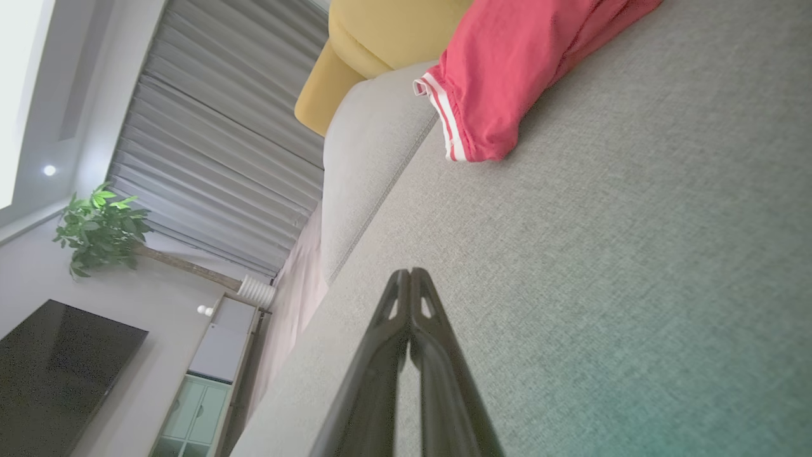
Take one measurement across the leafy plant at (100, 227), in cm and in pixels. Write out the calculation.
Physical span: about 71.8 cm
Endpoints: (93, 190), (108, 266)
Span in pixels = sqrt((108 - 93)^2 + (266 - 190)^2) = 77 px
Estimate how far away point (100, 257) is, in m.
2.698
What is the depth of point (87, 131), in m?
2.914
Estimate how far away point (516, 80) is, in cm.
19.8
